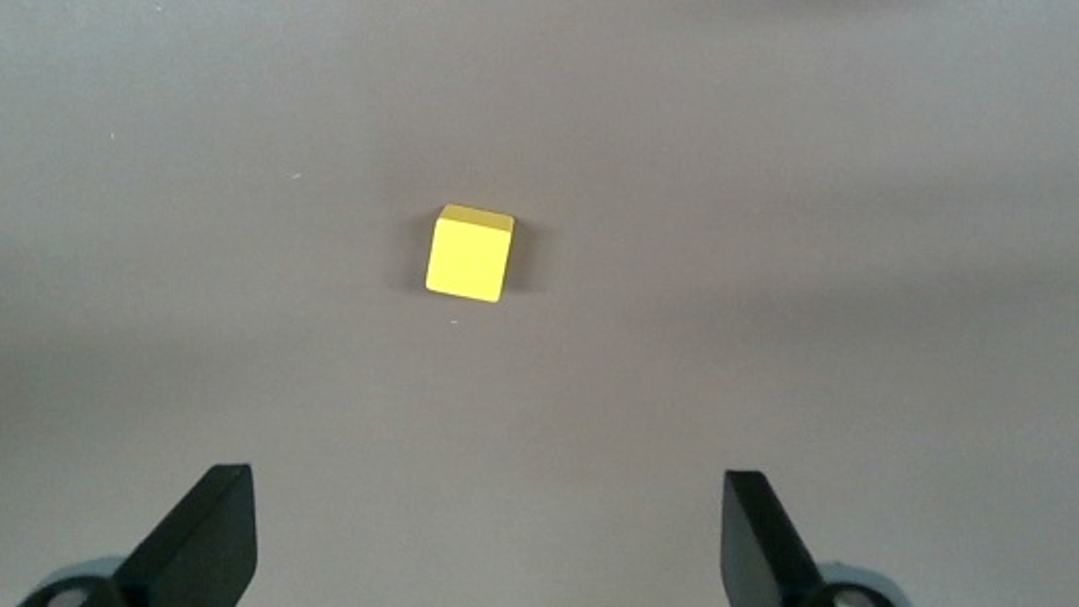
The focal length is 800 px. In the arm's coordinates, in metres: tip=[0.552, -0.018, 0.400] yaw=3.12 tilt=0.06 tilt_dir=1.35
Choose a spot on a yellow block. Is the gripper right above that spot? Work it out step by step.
Yellow block: at (472, 239)
Going straight down, the gripper lands at: (533, 187)
Error right in the image ≈ -0.039 m
Error up in the image ≈ -0.027 m
Image right, in the arm's axes = (cos(yaw), sin(yaw)) = (cos(3.12), sin(3.12)) = (-1.000, 0.022)
Image up, in the arm's axes = (-sin(yaw), cos(yaw)) = (-0.022, -1.000)
Move = error right × image right + error up × image up = -0.039 × (-1.000, 0.022) + (-0.027) × (-0.022, -1.000) = (0.040, 0.026) m
New position = tip + move = (0.552, -0.018) + (0.040, 0.026) = (0.592, 0.008) m
Distance to move = √(0.040² + 0.026²) = 0.048 m
Lined up (within 0.02 m)? 0.048 ≥ 0.02, so no
